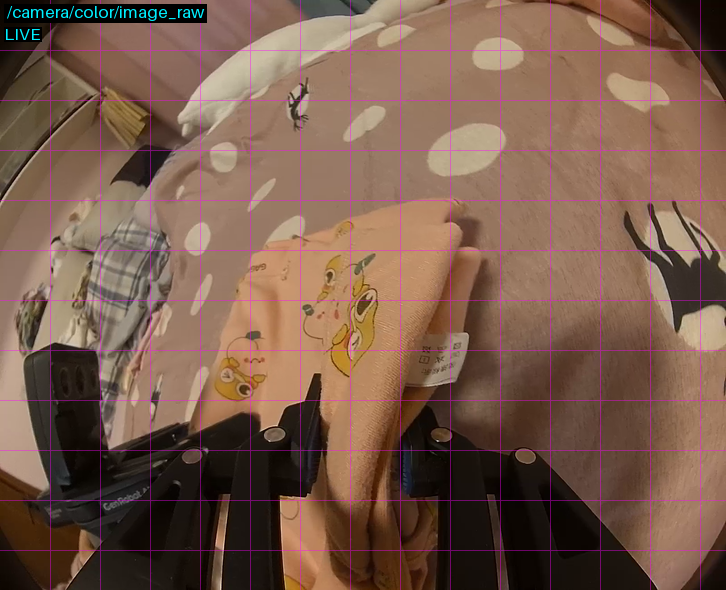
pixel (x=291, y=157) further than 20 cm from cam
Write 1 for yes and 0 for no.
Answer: 1
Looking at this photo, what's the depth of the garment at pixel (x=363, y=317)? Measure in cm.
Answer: 9.9 cm
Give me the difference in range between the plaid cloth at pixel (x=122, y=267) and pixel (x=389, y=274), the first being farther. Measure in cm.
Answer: 57.3 cm
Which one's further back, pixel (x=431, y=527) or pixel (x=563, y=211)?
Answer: pixel (x=563, y=211)
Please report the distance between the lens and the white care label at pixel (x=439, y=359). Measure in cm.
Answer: 8.8 cm
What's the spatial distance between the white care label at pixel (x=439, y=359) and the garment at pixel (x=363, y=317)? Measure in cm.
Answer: 3.0 cm
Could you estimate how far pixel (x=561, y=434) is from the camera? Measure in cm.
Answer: 7.5 cm
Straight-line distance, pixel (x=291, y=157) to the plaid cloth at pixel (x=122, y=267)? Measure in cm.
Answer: 75.6 cm
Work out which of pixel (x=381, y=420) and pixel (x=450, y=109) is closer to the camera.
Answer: pixel (x=381, y=420)
